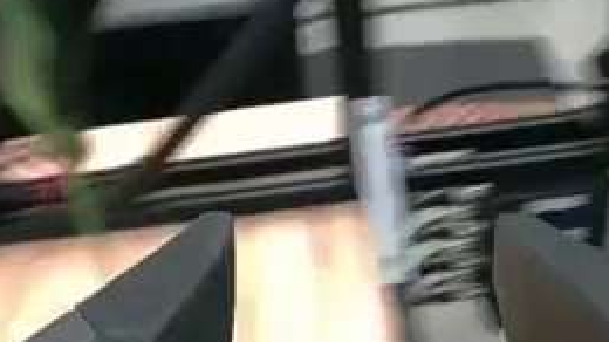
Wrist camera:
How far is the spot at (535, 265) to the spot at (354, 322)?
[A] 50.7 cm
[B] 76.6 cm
A
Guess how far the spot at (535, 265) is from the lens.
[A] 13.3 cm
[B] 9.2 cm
B
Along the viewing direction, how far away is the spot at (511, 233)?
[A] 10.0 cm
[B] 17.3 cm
A
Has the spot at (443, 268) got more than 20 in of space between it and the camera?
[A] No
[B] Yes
B
